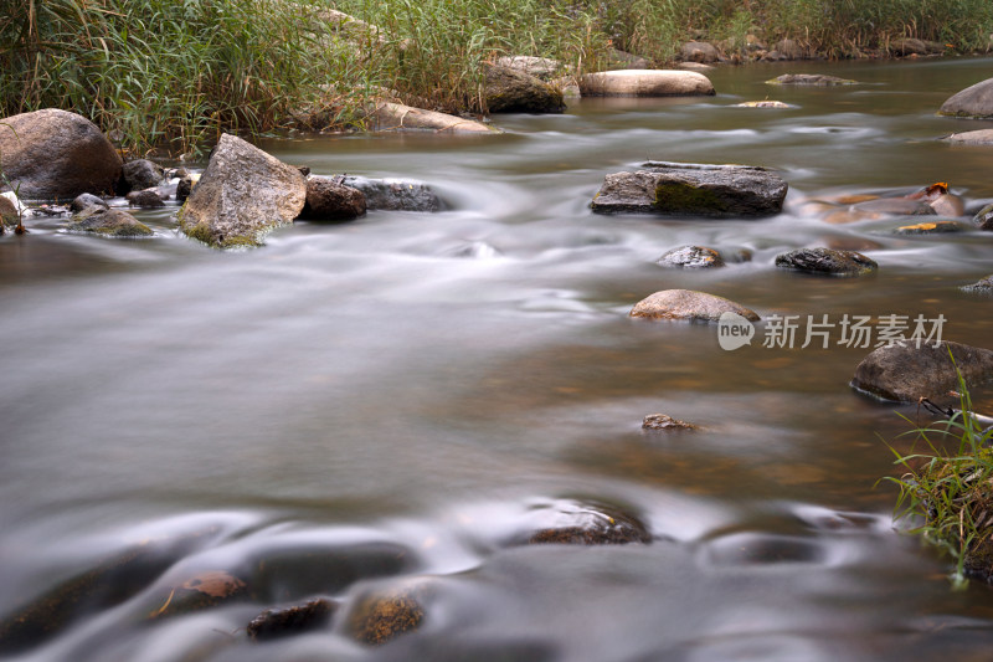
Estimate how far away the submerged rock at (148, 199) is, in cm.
610.2
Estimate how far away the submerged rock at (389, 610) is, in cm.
188.9
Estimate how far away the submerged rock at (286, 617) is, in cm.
185.0
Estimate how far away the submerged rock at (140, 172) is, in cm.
644.1
